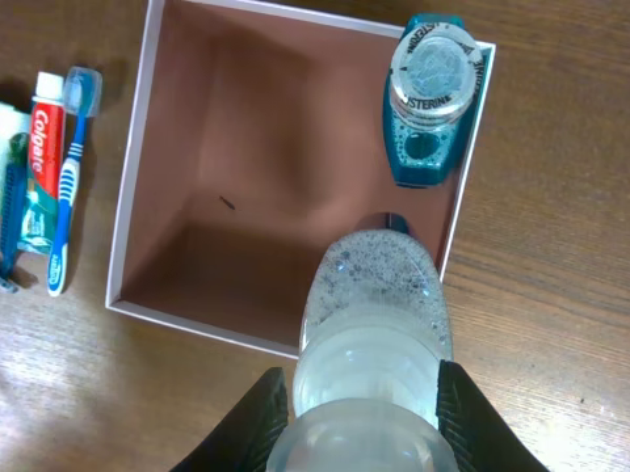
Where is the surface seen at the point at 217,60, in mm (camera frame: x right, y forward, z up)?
(-74, 332, 135)

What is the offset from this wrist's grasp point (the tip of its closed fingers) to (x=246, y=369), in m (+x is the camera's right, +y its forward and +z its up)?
(-0.063, 0.262, -0.076)

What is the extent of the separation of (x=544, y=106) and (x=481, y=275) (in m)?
0.131

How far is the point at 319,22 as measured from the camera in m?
0.241

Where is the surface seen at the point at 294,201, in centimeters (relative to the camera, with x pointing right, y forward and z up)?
(-1.5, 33.3, 2.7)

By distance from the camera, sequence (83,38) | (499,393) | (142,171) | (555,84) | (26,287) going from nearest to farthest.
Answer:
(142,171) < (555,84) < (499,393) < (83,38) < (26,287)

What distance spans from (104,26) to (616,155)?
1.318 feet

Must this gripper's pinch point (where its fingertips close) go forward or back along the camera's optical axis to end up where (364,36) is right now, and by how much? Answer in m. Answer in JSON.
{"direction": "forward", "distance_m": 0.147}

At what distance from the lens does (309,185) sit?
1.083 feet

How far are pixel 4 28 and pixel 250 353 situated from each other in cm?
33.3

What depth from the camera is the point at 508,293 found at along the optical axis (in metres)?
0.311

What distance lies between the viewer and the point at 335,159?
1.065ft

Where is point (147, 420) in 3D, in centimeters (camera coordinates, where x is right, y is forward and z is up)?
(-14.4, 37.8, -16.0)

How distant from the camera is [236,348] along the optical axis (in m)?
0.356

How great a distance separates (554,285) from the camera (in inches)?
12.00

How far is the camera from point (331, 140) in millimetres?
324

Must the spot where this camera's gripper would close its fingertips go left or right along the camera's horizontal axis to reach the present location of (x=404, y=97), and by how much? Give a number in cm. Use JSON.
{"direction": "right", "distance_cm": 2.5}

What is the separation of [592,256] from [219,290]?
0.942ft

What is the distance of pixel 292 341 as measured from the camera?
0.894 ft

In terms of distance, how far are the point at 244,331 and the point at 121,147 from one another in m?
0.191

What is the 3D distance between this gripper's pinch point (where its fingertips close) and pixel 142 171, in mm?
220

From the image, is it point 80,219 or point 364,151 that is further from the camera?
point 80,219

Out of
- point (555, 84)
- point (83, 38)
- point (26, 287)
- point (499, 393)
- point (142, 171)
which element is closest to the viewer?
point (142, 171)

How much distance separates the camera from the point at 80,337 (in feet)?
1.251

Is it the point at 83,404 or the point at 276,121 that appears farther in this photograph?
the point at 83,404

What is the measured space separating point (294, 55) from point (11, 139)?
0.751 feet

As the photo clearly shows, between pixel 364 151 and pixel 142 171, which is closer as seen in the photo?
pixel 142 171
